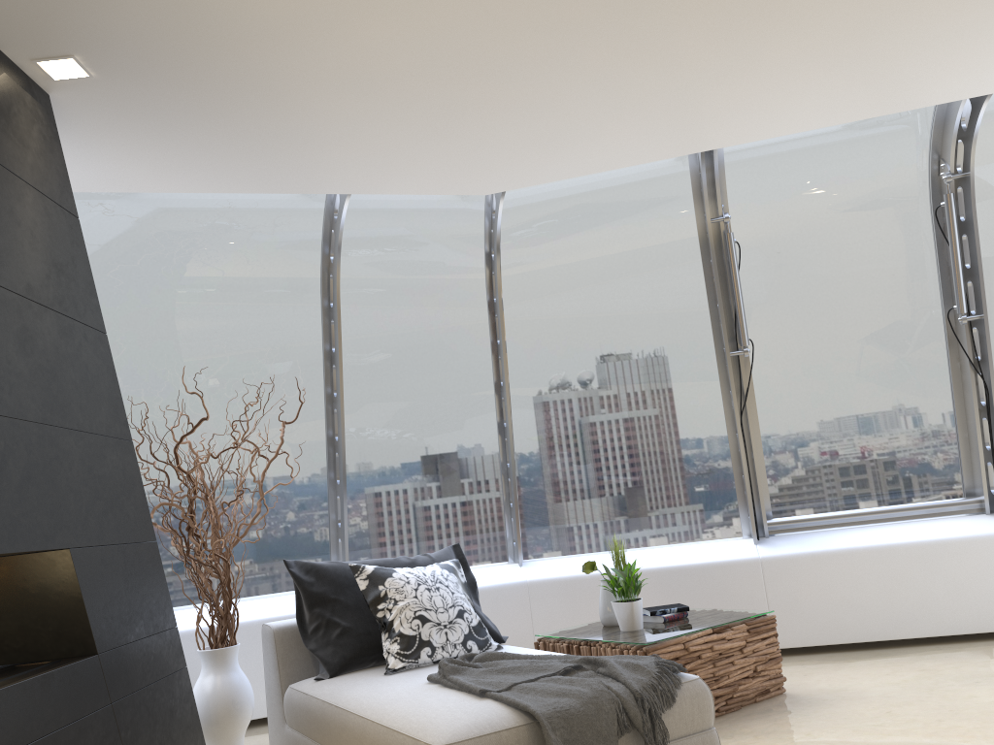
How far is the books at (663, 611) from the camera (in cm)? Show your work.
Endpoints: (643, 616), (689, 611)
True span ≈ 25.6 cm
Apparent span = sqrt((689 - 643)^2 + (616 - 611)^2) = 46 px
Focal length ≈ 860 px
Distance from the camera = focal length * true span / apparent span = 860 * 25.6 / 46 = 478.6 cm
